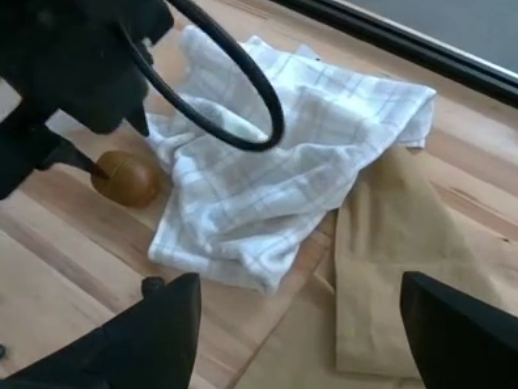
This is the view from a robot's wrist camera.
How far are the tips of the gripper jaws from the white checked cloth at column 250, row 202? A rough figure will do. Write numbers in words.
Twelve inches.

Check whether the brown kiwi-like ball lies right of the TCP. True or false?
False.

